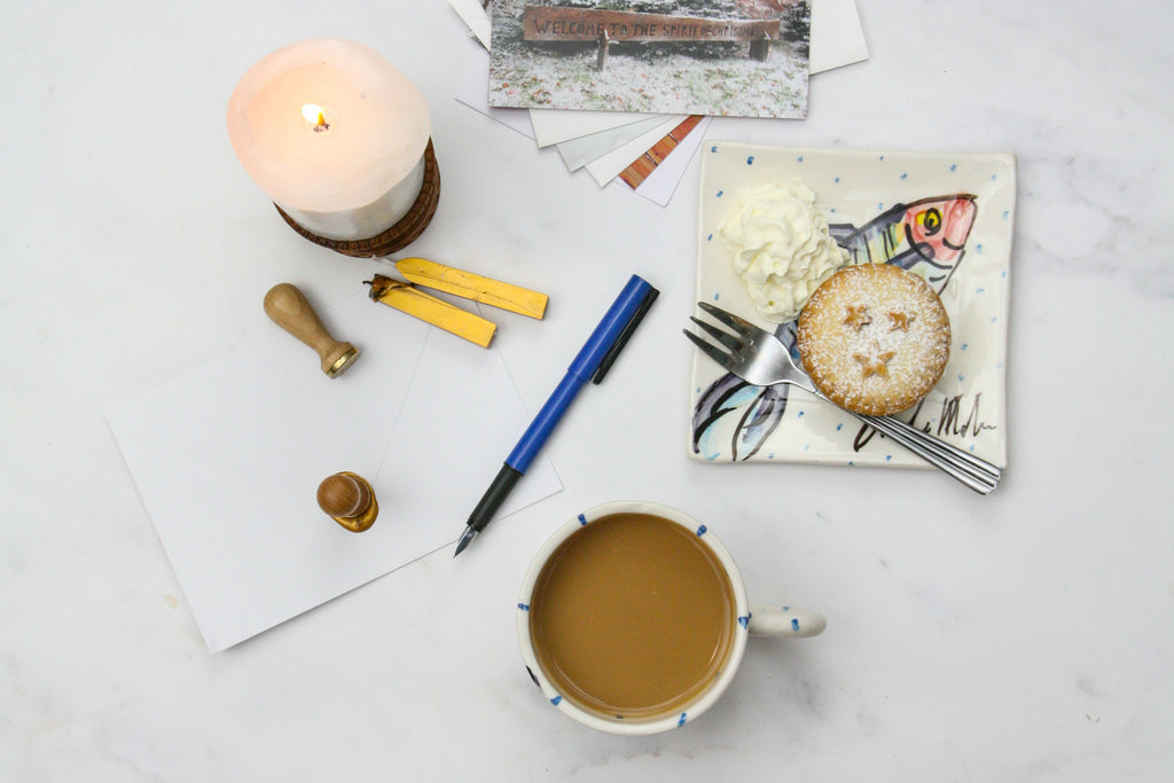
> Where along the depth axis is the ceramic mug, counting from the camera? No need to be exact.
about 43 centimeters
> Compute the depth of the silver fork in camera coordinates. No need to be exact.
about 47 centimeters
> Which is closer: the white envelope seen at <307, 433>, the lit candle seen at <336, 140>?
the lit candle
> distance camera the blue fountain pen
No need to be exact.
about 47 centimeters
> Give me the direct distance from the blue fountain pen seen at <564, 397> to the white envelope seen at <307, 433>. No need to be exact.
about 12 centimeters
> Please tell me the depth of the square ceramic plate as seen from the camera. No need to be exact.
about 48 centimeters
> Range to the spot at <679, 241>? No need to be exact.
about 48 centimeters
